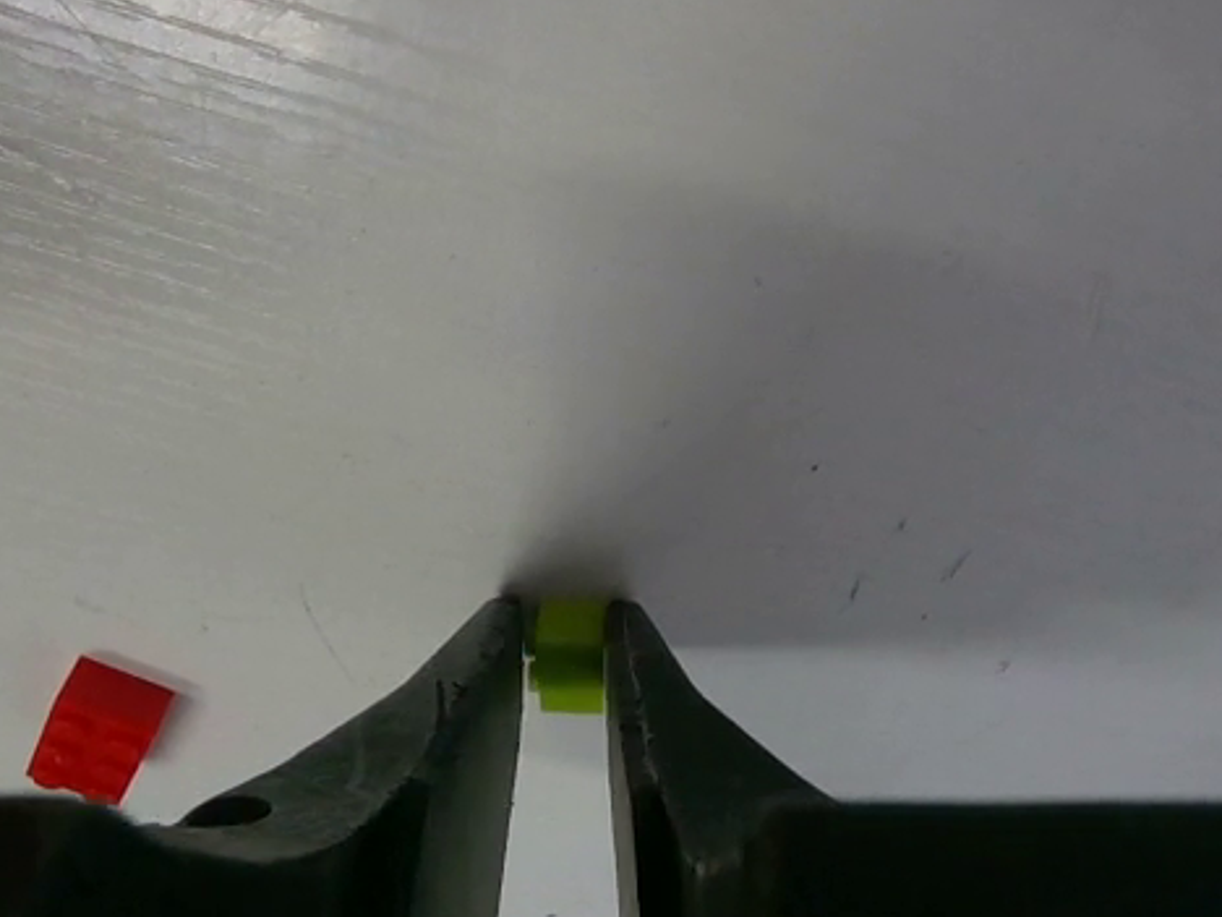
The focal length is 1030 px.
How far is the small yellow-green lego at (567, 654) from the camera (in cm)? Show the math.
True span ≈ 1.7 cm
Endpoints: (566, 711), (569, 598)
Span in pixels = √((569 - 566)² + (711 - 598)²) = 113 px
Depth = focal length × true span / span in pixels = 1030 × 1.7 / 113 = 15.5 cm
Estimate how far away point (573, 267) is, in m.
0.113
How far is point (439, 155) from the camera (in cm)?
10.5
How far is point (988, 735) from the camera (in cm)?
16.2
